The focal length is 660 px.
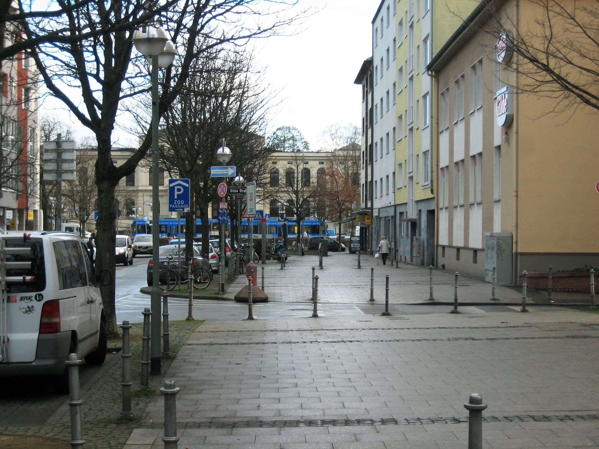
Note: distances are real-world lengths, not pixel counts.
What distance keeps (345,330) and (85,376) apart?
534cm

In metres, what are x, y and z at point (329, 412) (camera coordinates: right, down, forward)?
(0.29, 1.79, 6.23)

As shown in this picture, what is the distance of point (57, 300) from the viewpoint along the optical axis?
6797mm

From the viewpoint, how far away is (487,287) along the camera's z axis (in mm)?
21359

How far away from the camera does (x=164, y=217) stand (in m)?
70.8

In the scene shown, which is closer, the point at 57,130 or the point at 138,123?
the point at 138,123

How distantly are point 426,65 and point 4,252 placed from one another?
1357 inches

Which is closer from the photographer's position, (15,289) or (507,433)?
(507,433)

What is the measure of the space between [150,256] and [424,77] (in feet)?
76.6

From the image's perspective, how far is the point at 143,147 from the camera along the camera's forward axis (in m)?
11.0

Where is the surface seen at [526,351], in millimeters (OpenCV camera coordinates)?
(3276, 1839, 9484)

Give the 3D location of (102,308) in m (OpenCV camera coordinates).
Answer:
(-2.72, 1.17, 9.07)

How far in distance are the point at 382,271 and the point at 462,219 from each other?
4.87m

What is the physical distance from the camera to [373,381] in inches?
298

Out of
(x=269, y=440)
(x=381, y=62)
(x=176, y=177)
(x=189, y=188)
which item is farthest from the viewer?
(x=381, y=62)

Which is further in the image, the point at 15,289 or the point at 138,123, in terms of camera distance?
the point at 138,123

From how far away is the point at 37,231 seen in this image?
7.37 meters

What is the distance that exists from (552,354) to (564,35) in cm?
1448

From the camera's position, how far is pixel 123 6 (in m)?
10.4

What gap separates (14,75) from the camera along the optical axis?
37.9 metres

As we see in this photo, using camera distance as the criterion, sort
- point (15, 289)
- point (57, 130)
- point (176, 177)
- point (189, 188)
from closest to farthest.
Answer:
point (15, 289)
point (189, 188)
point (176, 177)
point (57, 130)

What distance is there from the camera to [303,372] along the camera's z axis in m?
8.19

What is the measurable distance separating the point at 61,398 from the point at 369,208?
180 feet
